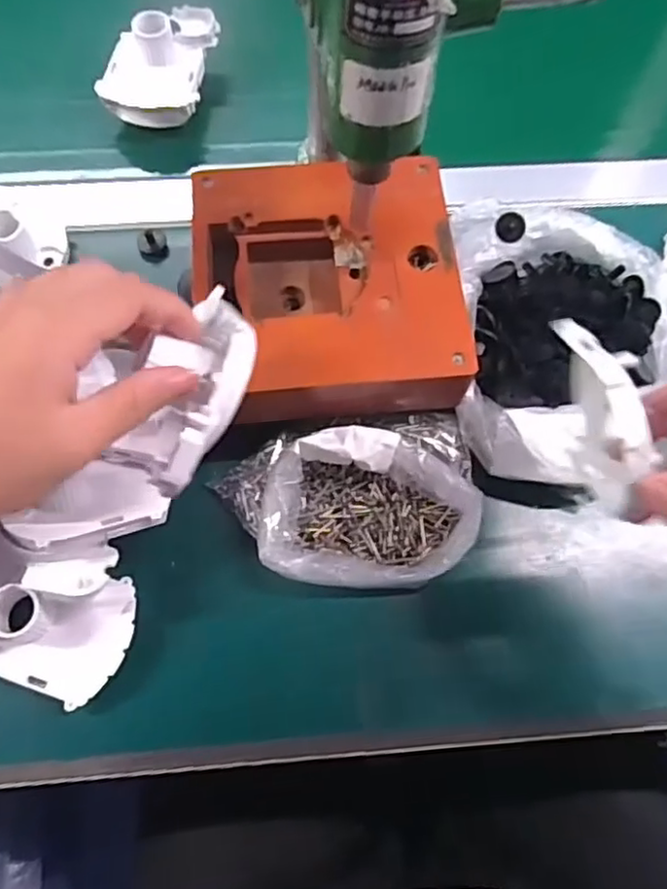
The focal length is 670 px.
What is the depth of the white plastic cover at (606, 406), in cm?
26.2
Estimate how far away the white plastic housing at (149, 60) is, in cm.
49.2
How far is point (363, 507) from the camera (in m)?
0.359
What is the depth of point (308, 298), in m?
0.373
